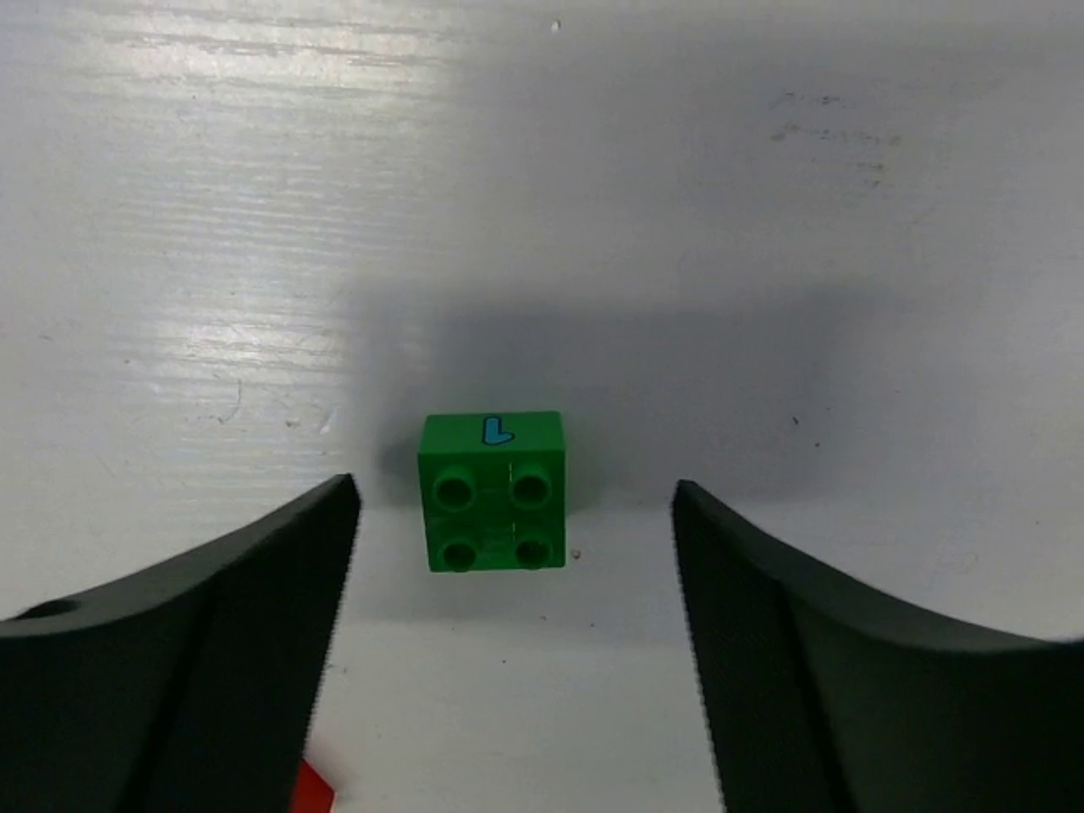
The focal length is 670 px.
[INFO] the tabletop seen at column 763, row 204 distance to camera (centimetres): 13.7
[INFO] camera range to the green brick (centimetres): 14.1
[INFO] the green brick est. width (centimetres): 3.1
